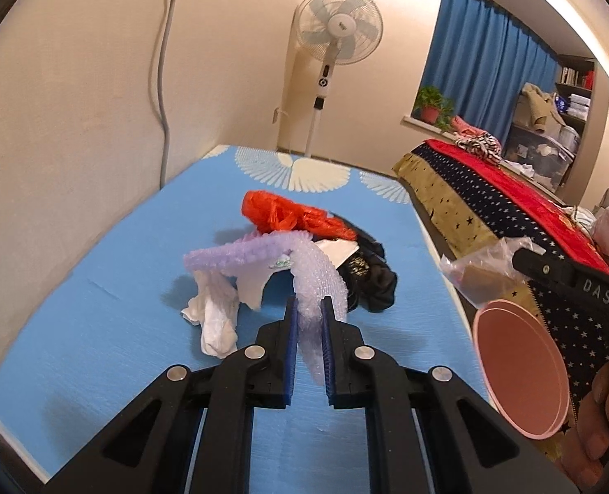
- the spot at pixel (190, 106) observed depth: 14.9 inches
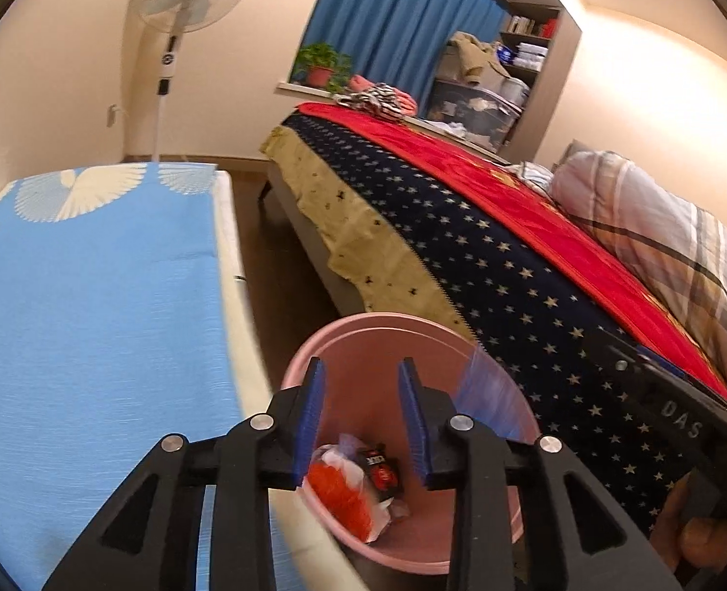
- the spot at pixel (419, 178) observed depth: 15.9 inches
